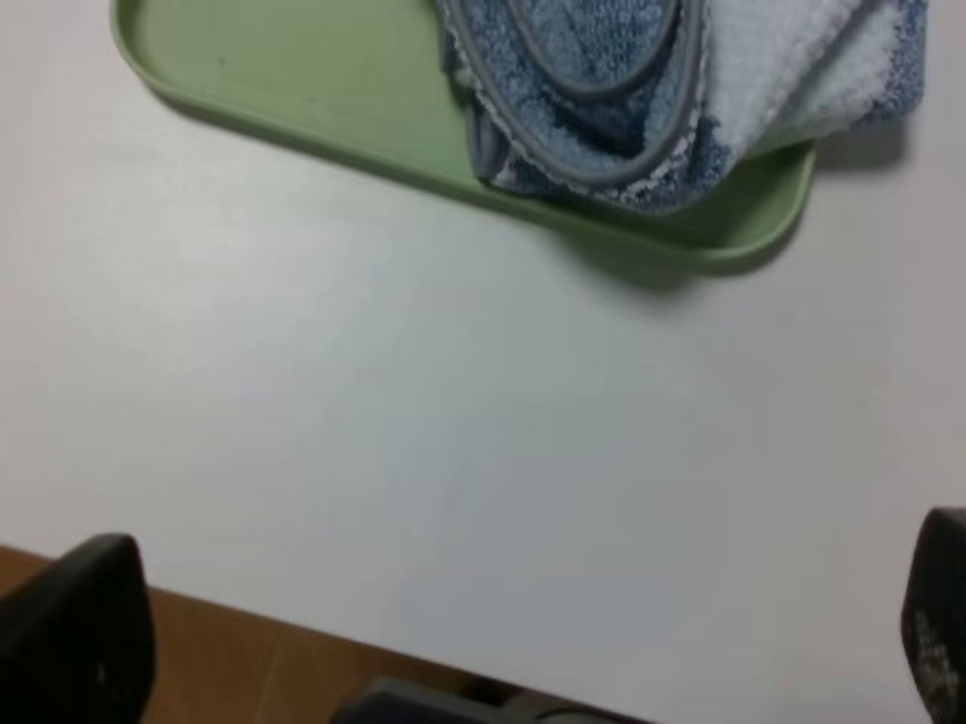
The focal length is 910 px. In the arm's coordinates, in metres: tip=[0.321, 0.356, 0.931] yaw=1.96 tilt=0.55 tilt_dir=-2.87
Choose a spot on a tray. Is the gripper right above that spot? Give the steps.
Tray: pixel (337, 79)
Where the gripper would land: (458, 534)
Error right in the image: about -0.045 m
Error up in the image: about 0.171 m
Image right, in the arm's axes = (cos(yaw), sin(yaw)) = (cos(1.96), sin(1.96)) = (-0.379, 0.925)
Image up, in the arm's axes = (-sin(yaw), cos(yaw)) = (-0.925, -0.379)
Move = error right * image right + error up * image up = -0.045 * (-0.379, 0.925) + 0.171 * (-0.925, -0.379) = (-0.141, -0.106) m
Target = tip + move = (0.321, 0.356) + (-0.141, -0.106) = (0.180, 0.250) m
Length of the move = sqrt((-0.141)^2 + (-0.106)^2) = 0.176 m
Lined up (within 0.02 m)? 0.176 >= 0.02, so no
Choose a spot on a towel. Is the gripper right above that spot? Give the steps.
Towel: pixel (625, 104)
Where the gripper would land: (458, 534)
Error right in the image: about 0.049 m
Error up in the image: about 0.133 m
Image right, in the arm's axes = (cos(yaw), sin(yaw)) = (cos(1.96), sin(1.96)) = (-0.379, 0.925)
Image up, in the arm's axes = (-sin(yaw), cos(yaw)) = (-0.925, -0.379)
Move = error right * image right + error up * image up = 0.049 * (-0.379, 0.925) + 0.133 * (-0.925, -0.379) = (-0.142, -0.005) m
Target = tip + move = (0.321, 0.356) + (-0.142, -0.005) = (0.179, 0.351) m
Length of the move = sqrt((-0.142)^2 + (-0.005)^2) = 0.142 m
Lined up (within 0.02 m)? 0.142 >= 0.02, so no
